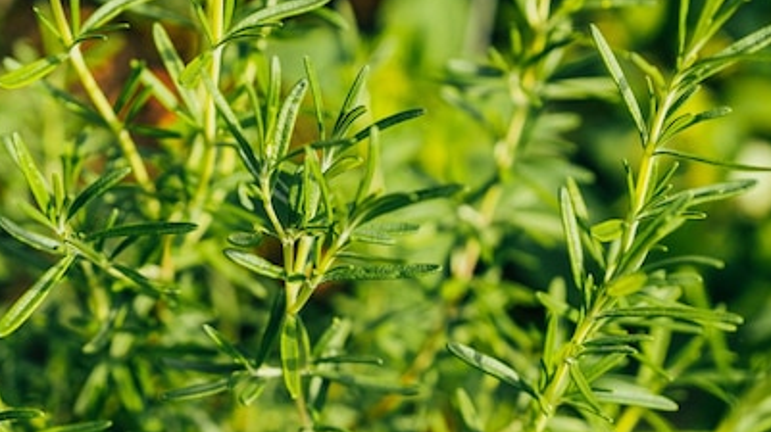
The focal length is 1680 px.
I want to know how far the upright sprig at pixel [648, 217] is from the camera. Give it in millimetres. Its depth is about 390 mm.
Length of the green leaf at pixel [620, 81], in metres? That's around 0.026 m.
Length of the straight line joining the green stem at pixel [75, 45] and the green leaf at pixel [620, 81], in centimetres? Approximately 11.9 cm.
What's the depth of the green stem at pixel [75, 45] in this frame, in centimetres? Looks like 37.2 cm.
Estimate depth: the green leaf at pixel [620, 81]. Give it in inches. Roughly 13.9 in from the viewpoint.
